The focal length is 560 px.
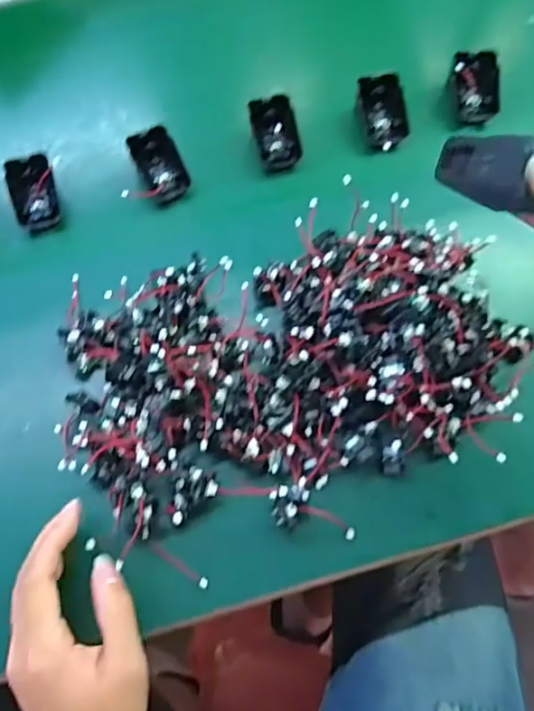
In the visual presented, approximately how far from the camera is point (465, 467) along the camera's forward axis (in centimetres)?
44.3

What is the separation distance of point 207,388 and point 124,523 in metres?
0.111

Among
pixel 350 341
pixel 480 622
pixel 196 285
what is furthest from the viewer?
pixel 480 622

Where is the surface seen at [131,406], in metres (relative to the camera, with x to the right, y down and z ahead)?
(-0.103, 0.035, 0.416)

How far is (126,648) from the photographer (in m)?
0.343

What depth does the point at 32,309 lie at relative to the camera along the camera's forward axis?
48.7 cm

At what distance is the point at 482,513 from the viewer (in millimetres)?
442

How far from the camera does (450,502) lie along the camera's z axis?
0.444 m

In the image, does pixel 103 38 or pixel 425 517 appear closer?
pixel 425 517

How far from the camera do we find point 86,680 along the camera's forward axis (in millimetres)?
325

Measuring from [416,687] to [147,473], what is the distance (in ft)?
0.886

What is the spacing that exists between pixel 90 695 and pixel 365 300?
0.299 meters

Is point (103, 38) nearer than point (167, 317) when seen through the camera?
No

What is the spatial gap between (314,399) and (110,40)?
2.287ft

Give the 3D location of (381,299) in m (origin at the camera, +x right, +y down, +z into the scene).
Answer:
(0.082, -0.045, 0.421)

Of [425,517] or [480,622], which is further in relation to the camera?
[480,622]

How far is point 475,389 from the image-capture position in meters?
0.439

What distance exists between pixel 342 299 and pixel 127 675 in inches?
10.83

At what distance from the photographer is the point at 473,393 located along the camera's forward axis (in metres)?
0.439

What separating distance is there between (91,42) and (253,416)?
692mm

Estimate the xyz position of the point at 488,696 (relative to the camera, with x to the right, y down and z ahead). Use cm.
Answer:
(16.7, 25.9, 50.6)

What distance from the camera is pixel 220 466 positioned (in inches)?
16.90

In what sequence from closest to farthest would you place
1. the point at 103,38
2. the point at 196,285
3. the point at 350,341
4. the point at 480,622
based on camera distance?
the point at 350,341, the point at 196,285, the point at 480,622, the point at 103,38
